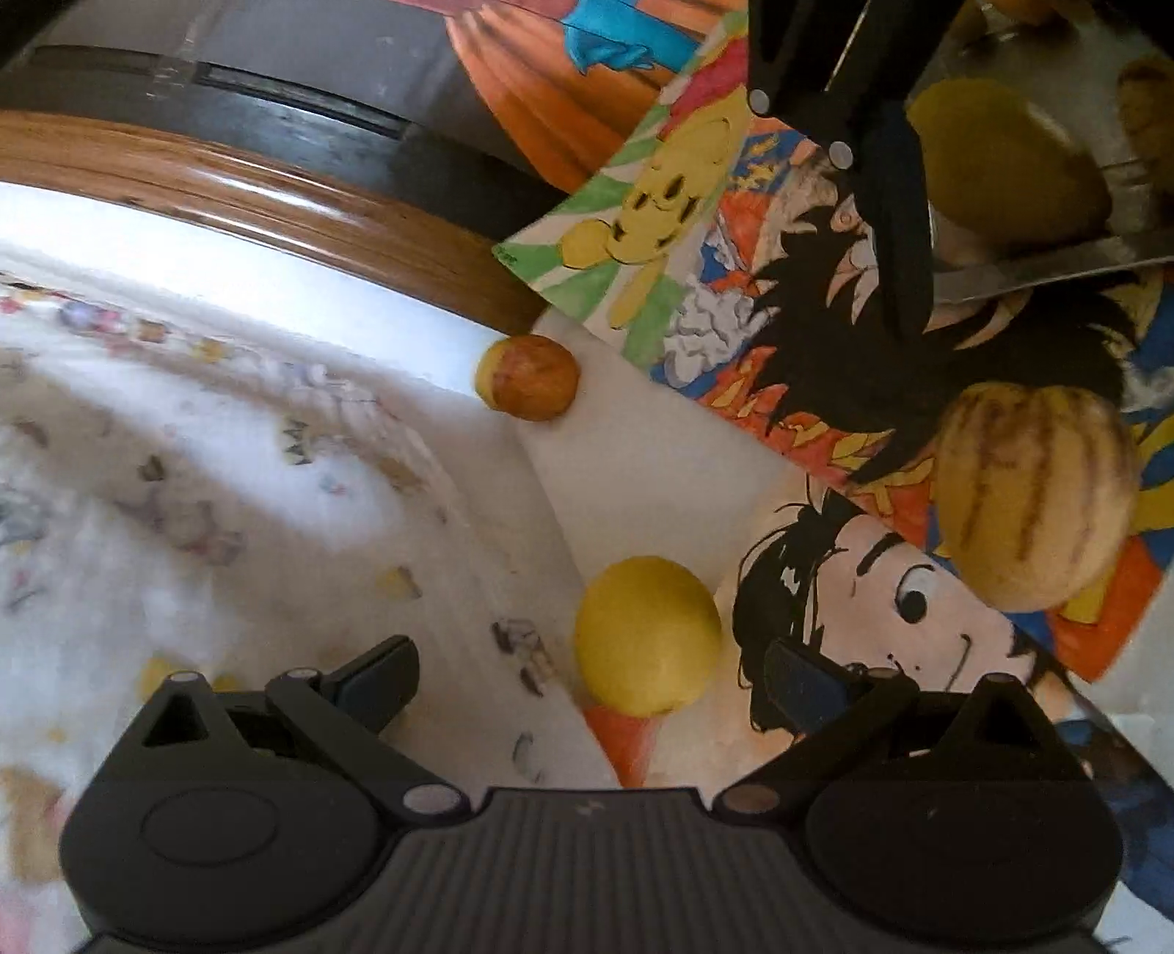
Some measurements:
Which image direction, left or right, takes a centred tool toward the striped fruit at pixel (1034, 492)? right
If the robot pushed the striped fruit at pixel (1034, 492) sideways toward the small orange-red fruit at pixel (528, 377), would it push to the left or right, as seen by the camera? left
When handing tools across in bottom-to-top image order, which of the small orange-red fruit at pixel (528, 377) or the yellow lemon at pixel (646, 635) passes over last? the small orange-red fruit
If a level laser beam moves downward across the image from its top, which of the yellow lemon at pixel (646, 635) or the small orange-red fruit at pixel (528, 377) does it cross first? the small orange-red fruit
